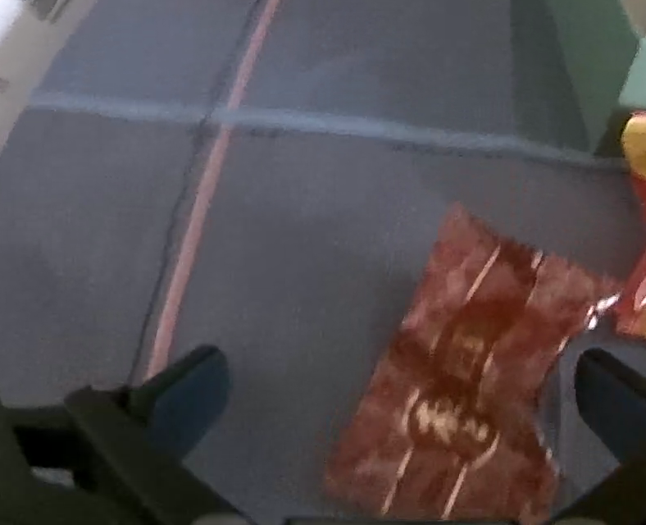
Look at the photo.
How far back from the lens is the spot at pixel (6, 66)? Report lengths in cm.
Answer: about 29.9cm
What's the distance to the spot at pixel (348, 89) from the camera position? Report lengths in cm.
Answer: about 22.4cm
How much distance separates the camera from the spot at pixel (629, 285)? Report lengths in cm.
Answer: about 16.5cm
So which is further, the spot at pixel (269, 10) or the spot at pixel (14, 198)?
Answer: the spot at pixel (269, 10)
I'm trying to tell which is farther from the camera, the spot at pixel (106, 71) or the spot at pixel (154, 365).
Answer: the spot at pixel (106, 71)
